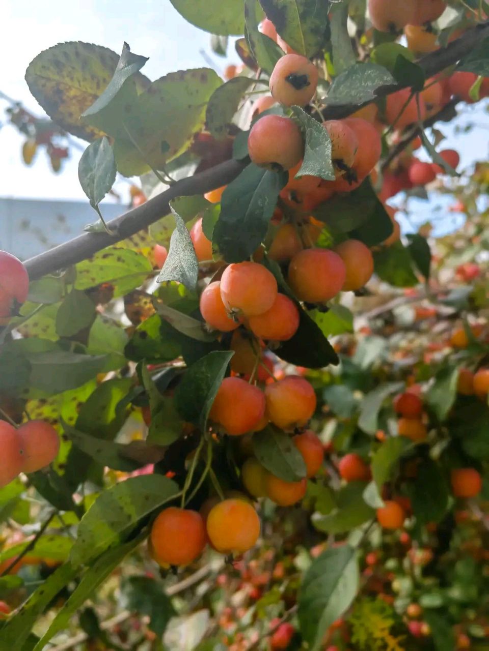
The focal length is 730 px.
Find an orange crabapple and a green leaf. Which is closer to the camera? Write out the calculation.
Orange crabapple: pixel (177, 536), depth ≈ 29.5 cm
Green leaf: pixel (74, 82), depth ≈ 33.4 cm
Depths: 29.5 < 33.4
Closer to the camera: orange crabapple
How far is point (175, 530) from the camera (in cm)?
29.6
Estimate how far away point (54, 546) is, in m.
0.416
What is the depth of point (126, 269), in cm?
35.9
